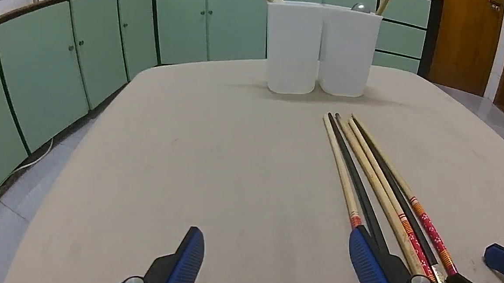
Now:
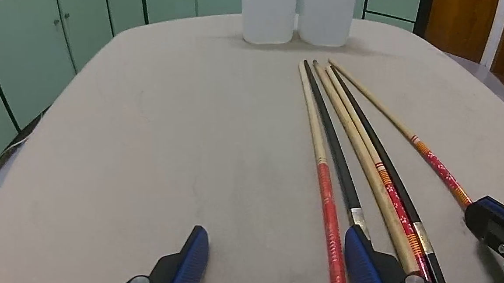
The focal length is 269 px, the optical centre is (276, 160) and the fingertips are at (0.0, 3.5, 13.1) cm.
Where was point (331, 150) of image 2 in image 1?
[360, 203]
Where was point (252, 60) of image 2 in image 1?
[277, 111]
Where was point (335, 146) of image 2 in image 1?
[364, 199]
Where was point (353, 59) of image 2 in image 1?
[371, 111]
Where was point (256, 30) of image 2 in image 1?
[280, 80]
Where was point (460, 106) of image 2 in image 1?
[468, 153]
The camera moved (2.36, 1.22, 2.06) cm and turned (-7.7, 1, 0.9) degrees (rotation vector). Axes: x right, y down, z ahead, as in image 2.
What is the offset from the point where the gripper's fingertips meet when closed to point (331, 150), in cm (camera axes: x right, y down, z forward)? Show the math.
In image 1: (360, 203)
Lens distortion: too large to triangulate
Depth ≈ 17.8 cm
Right of the camera = (x - centre x) * depth / focal length = (331 - 276) * 17.8 / 269 = 3.6 cm
Down from the camera = (y - centre y) * depth / focal length = (150 - 160) * 17.8 / 269 = -0.7 cm
Offset = (right, down, depth) - fingertips = (3.6, -0.7, 17.8) - (0.0, 3.5, 13.1) = (3.6, -4.2, 4.7) cm
Would closing now pinch that exact spot? no
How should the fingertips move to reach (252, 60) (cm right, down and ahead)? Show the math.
In image 1: (277, 111)
Lens distortion: too large to triangulate
Depth ≈ 27.9 cm
Right of the camera ≈ -2.7 cm
Down from the camera ≈ -10.9 cm
Offset = (right, down, depth) - fingertips = (-2.7, -10.9, 27.9) - (0.0, 3.5, 13.1) = (-2.7, -14.4, 14.8) cm
Would closing now pinch that exact spot? no
